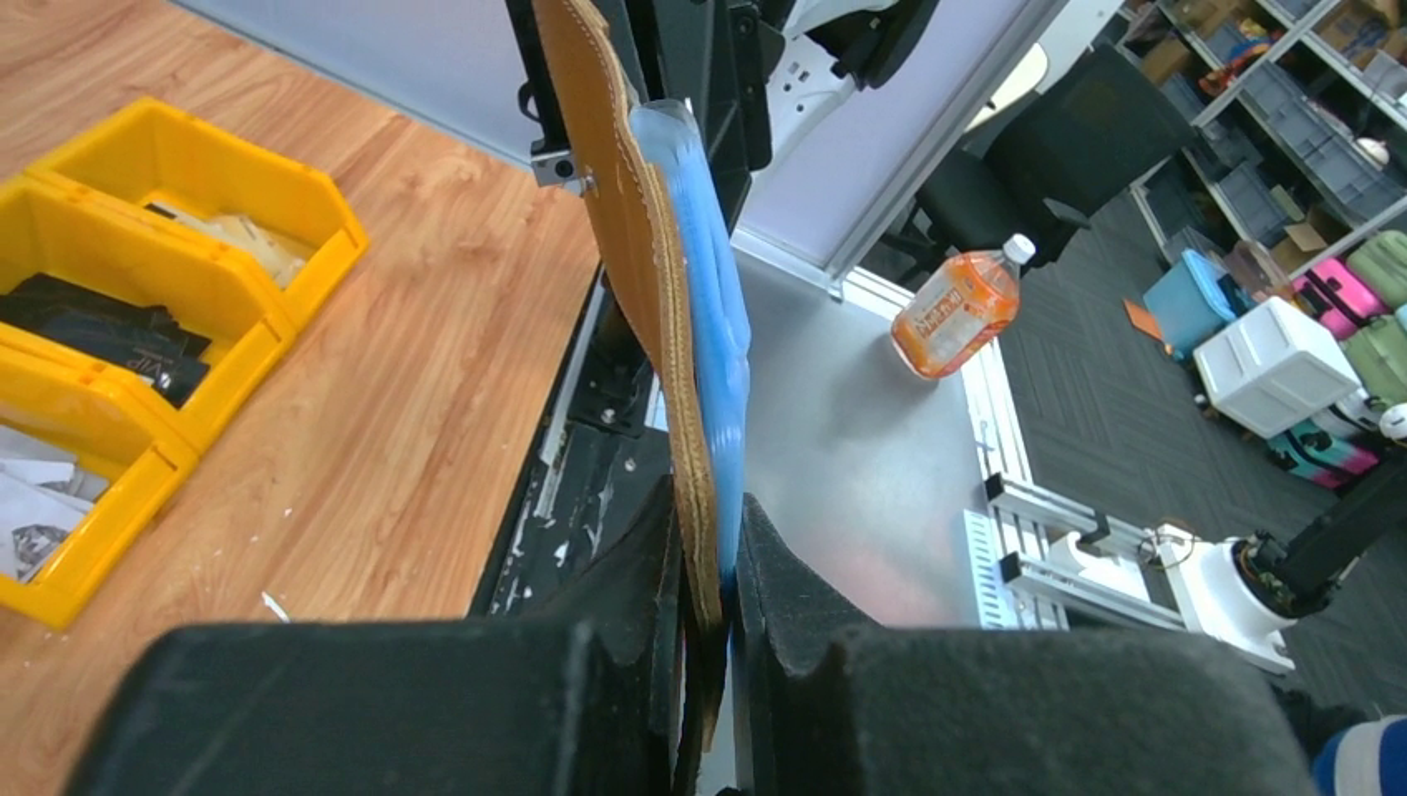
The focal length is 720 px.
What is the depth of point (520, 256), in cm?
73.3
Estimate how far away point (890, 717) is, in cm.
3.1
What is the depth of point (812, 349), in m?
0.86
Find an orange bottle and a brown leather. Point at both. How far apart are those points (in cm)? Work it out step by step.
Orange bottle: at (964, 305), depth ≈ 84.0 cm
Brown leather: at (647, 231), depth ≈ 11.3 cm
Gap in the image plane ≈ 31.5 cm
Depth gap = 84.0 − 11.3 = 72.7 cm
Distance = √(gap in the image plane² + depth gap²) = √(31.5² + 72.7²) = 79.2 cm
